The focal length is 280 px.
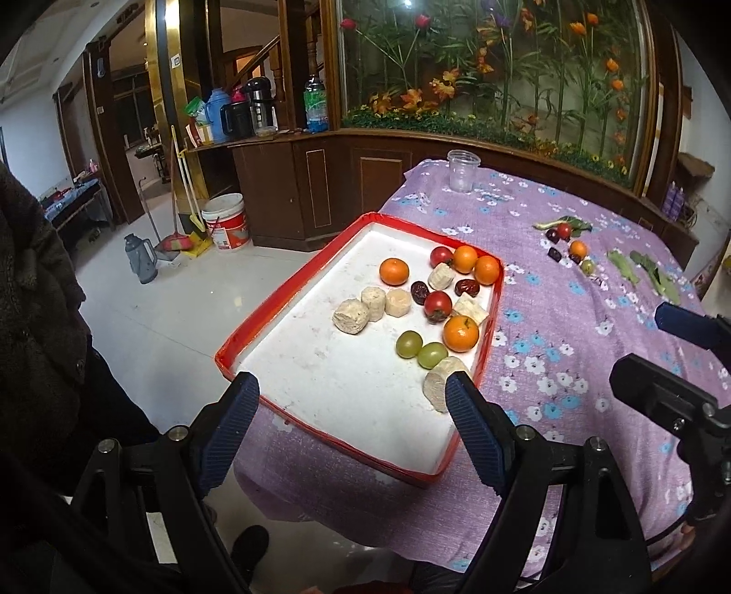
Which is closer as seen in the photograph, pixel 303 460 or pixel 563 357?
pixel 303 460

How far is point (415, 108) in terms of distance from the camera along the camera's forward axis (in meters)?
1.160

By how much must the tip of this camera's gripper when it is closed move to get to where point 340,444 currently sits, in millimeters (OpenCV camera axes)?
(-7, 64, 43)

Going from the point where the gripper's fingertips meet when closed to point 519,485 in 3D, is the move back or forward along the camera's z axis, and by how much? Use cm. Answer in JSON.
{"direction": "back", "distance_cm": 8.2}

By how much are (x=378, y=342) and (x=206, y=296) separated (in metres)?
1.506

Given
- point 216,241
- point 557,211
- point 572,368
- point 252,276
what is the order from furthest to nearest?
1. point 216,241
2. point 252,276
3. point 557,211
4. point 572,368

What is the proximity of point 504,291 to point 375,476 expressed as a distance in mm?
277

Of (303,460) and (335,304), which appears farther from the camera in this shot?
(335,304)

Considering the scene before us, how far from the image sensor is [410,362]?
0.816 feet

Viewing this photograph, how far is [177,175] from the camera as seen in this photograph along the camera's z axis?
163.3cm

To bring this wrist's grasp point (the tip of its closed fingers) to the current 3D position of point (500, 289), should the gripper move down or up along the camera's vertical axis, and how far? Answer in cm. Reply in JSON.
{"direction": "up", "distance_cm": 4.6}

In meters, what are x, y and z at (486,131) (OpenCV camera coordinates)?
(0.688, -0.854, 1.130)

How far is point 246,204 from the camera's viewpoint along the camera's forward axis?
1640 mm

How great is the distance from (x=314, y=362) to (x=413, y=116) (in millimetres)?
1413

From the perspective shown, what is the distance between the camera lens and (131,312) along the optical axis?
4.648 ft

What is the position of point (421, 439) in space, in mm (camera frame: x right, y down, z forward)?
(55, 109, 195)

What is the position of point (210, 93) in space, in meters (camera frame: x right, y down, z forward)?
(-0.987, -1.442, 1.394)

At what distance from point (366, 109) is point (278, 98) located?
54.8 cm

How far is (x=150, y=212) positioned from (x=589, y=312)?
3.727 metres

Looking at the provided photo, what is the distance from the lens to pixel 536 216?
0.497 metres

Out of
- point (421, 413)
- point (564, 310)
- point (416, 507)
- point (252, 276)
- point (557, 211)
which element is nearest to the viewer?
point (416, 507)

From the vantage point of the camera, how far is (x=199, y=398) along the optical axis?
1.022 m

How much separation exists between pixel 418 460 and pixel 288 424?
0.349 feet

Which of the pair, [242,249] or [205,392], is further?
[242,249]

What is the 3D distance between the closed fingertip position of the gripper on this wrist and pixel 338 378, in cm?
11.2

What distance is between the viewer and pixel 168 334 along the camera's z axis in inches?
50.55

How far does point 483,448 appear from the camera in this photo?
7.2cm
